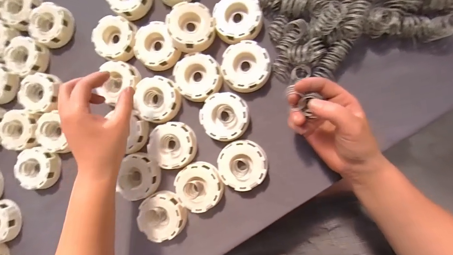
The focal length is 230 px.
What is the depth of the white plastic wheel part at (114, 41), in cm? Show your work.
Opposite edges: (111, 15), (111, 60)
True span ≈ 6.9 cm
Apparent span = 60 - 15 = 45 px
Depth = focal length * true span / apparent span = 230 * 6.9 / 45 = 35.3 cm
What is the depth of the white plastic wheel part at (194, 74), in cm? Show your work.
Opposite edges: (173, 77), (222, 77)
True span ≈ 6.9 cm
Apparent span = 222 - 173 = 49 px
Depth = focal length * true span / apparent span = 230 * 6.9 / 49 = 32.4 cm
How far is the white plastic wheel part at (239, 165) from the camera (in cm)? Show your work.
Opposite edges: (242, 139), (242, 191)
True span ≈ 7.2 cm
Apparent span = 191 - 139 = 52 px
Depth = focal length * true span / apparent span = 230 * 7.2 / 52 = 31.8 cm
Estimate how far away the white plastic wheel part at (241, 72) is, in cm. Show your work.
Opposite edges: (246, 39), (245, 92)
True span ≈ 7.3 cm
Apparent span = sqrt((246 - 245)^2 + (92 - 39)^2) = 53 px
Depth = focal length * true span / apparent span = 230 * 7.3 / 53 = 31.7 cm
